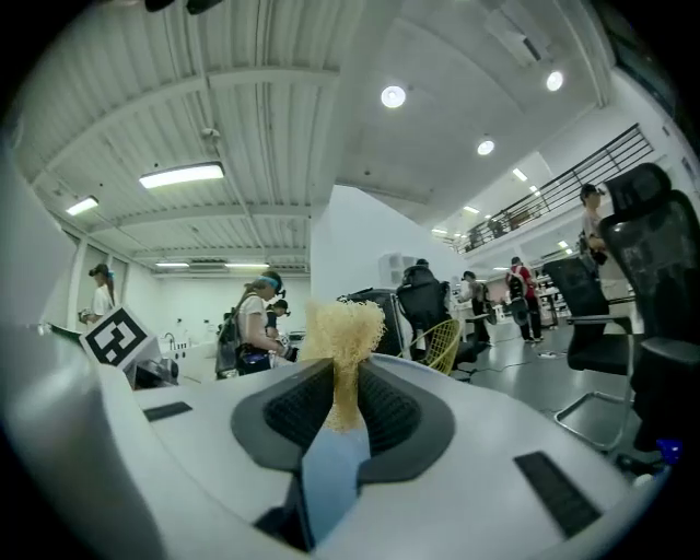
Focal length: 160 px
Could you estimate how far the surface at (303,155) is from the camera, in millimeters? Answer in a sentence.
Measured from the camera, the surface at (303,155) is 1583 millimeters away.
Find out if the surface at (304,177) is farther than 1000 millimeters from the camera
Yes.
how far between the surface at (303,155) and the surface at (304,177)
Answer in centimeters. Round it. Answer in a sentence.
In the real scene, the surface at (303,155) and the surface at (304,177) are separated by 34 centimeters, point to point.
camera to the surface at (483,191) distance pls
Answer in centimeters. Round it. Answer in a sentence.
The camera sees the surface at (483,191) at a depth of 448 centimeters.
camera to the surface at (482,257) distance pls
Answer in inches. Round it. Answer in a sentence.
In this image, the depth of the surface at (482,257) is roughly 166 inches.
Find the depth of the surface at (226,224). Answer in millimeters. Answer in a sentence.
The z-distance from the camera to the surface at (226,224) is 2706 millimeters.
